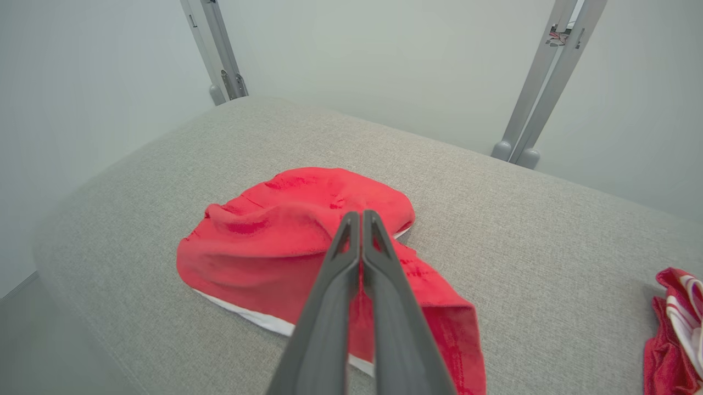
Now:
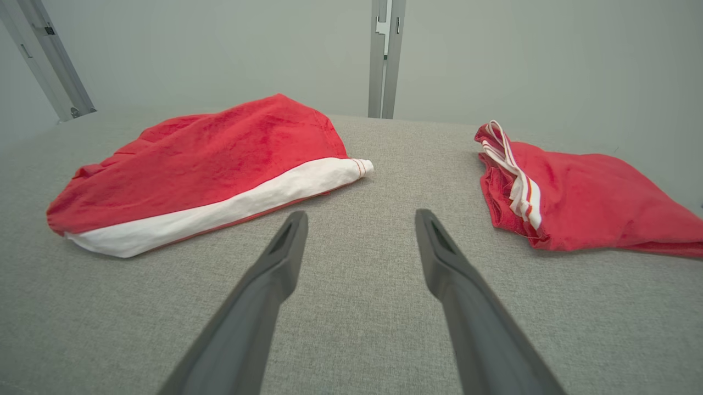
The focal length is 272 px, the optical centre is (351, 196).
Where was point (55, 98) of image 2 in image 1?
[209, 64]
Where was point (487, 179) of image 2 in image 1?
[657, 353]
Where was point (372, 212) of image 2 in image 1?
[492, 359]
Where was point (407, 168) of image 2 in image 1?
[549, 295]
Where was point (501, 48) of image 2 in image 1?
out of view
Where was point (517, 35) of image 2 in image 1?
out of view
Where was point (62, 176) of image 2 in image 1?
[209, 194]
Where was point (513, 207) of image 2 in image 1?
out of view
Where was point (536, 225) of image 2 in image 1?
out of view
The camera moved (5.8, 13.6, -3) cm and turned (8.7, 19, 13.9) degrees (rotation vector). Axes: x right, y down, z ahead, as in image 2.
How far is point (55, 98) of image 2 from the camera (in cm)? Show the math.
In image 1: (209, 64)
Lens distortion: too large to triangulate
Depth by eye ≈ 77.9 cm
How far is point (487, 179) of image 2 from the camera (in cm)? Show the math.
In image 1: (657, 353)
Lens distortion: too large to triangulate
Depth by eye ≈ 30.8 cm
